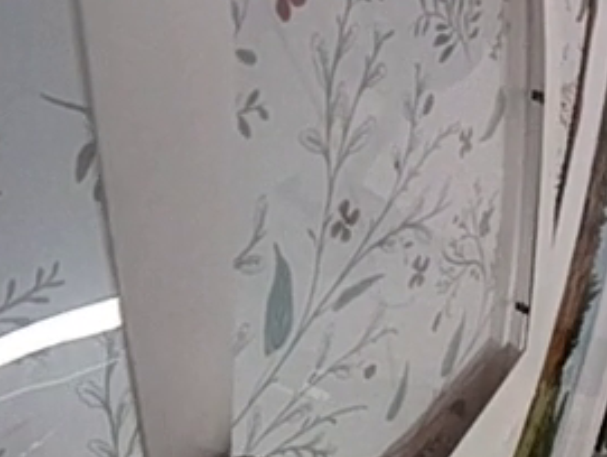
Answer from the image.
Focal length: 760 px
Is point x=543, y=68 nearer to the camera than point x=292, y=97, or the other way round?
point x=292, y=97
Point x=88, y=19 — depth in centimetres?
14.7
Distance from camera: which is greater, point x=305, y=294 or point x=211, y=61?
point x=305, y=294
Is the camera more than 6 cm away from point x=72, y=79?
Yes.
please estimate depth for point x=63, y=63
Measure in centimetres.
14.5
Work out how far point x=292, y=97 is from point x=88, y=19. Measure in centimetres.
7.1
